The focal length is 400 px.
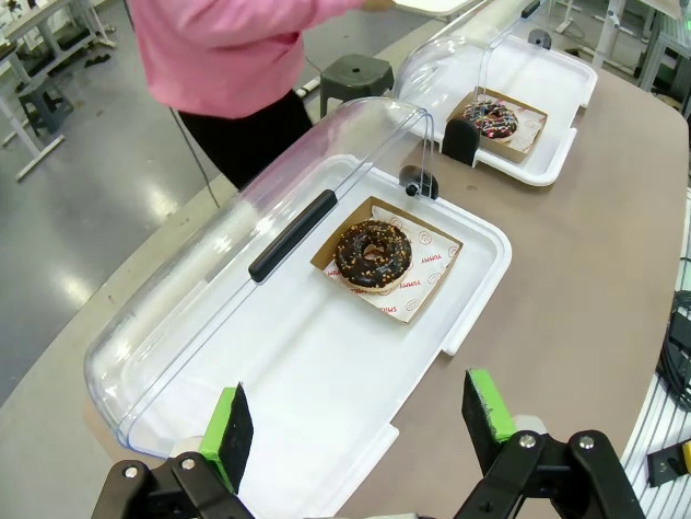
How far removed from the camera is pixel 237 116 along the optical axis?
659 mm

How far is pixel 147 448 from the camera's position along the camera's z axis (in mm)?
272

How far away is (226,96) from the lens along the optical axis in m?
0.620

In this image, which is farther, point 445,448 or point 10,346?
point 10,346

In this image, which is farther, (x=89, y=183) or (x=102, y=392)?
(x=89, y=183)

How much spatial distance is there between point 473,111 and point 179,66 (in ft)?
1.575

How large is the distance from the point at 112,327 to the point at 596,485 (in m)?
0.351

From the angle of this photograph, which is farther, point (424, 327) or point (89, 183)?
point (89, 183)

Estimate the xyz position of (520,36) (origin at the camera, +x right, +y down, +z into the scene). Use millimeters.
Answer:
(417, -531, 773)

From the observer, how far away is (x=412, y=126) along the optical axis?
1.284 feet

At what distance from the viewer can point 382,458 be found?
0.380m

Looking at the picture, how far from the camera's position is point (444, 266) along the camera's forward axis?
48.1cm

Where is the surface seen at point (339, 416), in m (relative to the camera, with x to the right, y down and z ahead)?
(-0.006, 0.170, 0.405)

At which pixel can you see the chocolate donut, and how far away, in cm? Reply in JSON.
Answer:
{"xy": [373, 253], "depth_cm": 48.0}

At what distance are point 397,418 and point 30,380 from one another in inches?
75.10

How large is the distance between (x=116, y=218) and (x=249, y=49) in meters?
1.737

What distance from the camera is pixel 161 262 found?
5.593 ft

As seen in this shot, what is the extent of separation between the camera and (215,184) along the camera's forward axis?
192.4 cm
